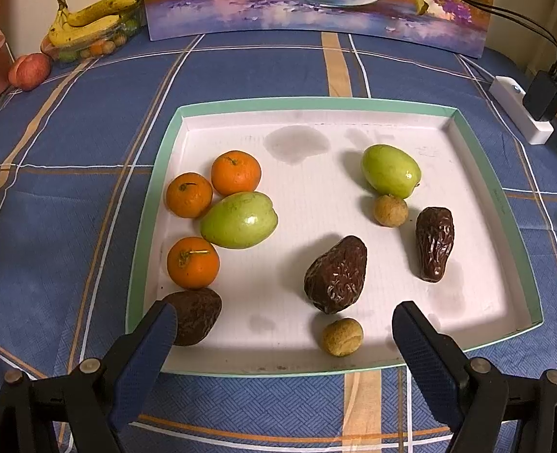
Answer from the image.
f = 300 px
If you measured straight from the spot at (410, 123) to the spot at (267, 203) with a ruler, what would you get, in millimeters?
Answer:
I get 190 millimeters.
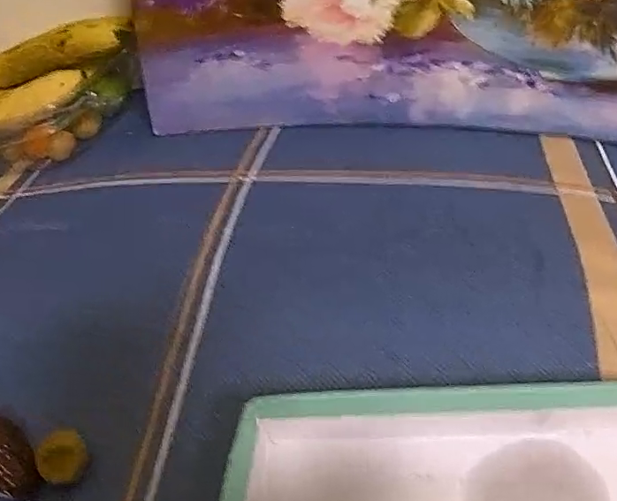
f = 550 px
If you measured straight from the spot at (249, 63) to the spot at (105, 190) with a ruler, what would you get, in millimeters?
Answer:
I get 135 millimeters.
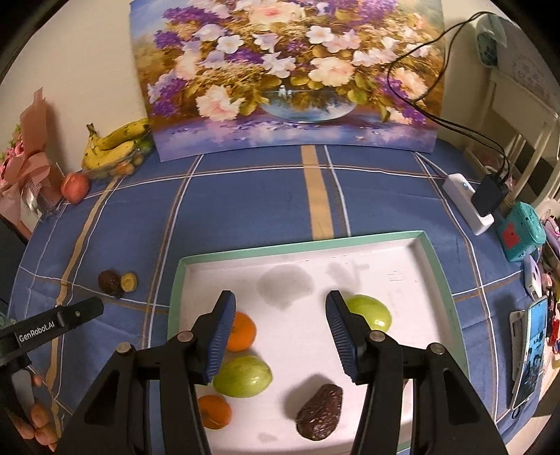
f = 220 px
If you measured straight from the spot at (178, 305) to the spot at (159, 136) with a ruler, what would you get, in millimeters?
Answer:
I get 337 millimeters.
